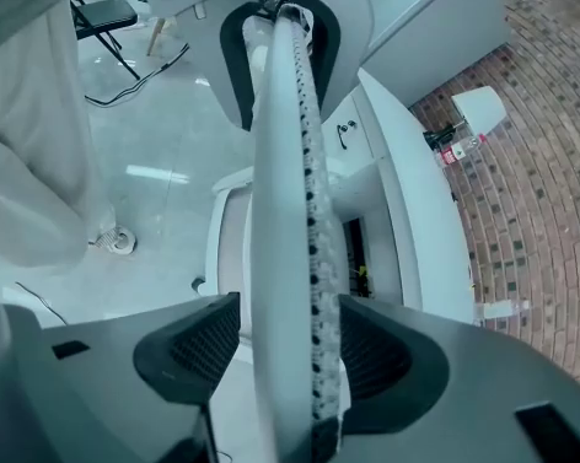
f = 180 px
Out of the surface at (247, 108) and the surface at (200, 87), closest to the camera is the surface at (247, 108).
The surface at (193, 95) has a depth from the camera of 87.0 cm.
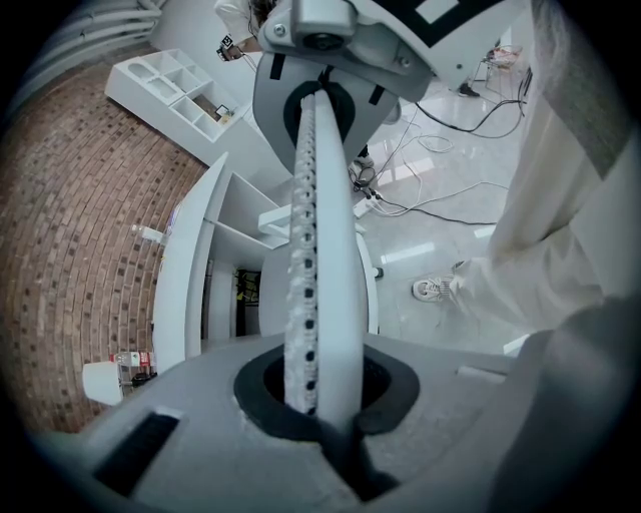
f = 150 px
Out of the surface at (232, 165) and the surface at (194, 221), closest to the camera is the surface at (194, 221).
The surface at (419, 342) has a depth from the camera of 61.4 cm.
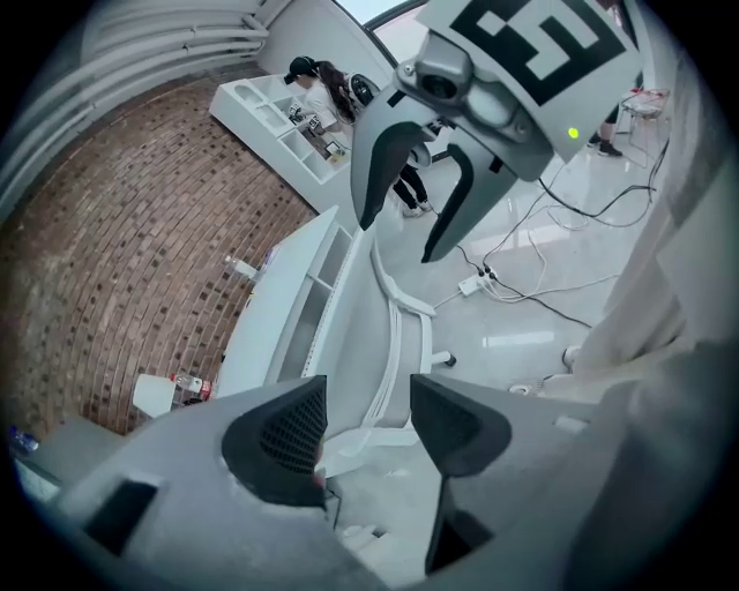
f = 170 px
Out of the surface at (245, 296) and the surface at (218, 333), closest to the camera is the surface at (218, 333).
The surface at (335, 249) has a depth from the camera of 95.9 cm.
